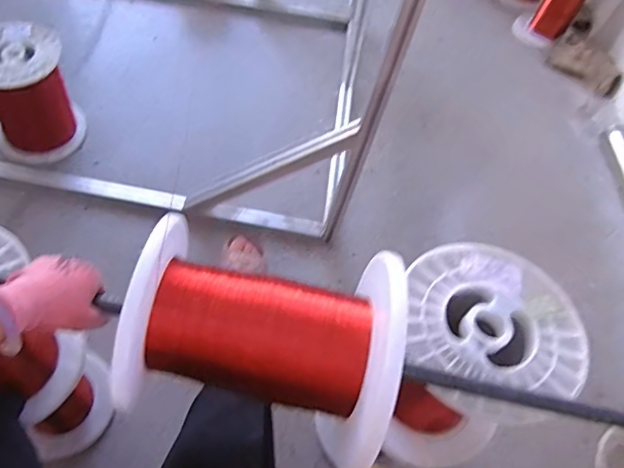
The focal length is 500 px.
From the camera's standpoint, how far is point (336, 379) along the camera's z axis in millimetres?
459

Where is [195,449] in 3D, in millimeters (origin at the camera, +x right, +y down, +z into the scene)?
(-139, 255, 582)

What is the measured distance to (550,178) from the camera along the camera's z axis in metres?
1.339

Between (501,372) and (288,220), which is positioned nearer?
(501,372)

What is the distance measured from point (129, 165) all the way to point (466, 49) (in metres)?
1.072

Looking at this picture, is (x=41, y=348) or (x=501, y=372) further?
(x=41, y=348)

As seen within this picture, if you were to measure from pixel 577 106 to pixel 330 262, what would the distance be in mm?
906

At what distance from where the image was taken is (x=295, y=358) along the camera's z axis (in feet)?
1.506

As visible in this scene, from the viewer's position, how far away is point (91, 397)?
2.726ft

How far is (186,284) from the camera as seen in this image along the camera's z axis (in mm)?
464

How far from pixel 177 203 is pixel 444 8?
113.3cm

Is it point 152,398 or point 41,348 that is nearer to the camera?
point 41,348

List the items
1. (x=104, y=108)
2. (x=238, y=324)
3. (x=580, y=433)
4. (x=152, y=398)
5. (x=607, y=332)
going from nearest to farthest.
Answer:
(x=238, y=324), (x=152, y=398), (x=580, y=433), (x=607, y=332), (x=104, y=108)

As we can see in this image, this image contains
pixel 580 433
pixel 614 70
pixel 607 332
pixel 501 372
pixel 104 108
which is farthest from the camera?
pixel 614 70

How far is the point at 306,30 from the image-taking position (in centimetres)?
154.4

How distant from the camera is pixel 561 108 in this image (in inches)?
59.46

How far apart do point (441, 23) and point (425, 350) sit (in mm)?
1359

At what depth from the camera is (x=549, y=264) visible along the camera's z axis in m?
1.201

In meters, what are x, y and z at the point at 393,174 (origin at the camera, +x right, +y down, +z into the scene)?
(0.194, -0.145, 1.279)

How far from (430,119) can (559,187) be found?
1.149 ft

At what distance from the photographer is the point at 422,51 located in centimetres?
154.8

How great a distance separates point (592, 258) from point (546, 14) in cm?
82.1

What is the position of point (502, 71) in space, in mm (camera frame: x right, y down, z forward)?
(552, -481, 1581)
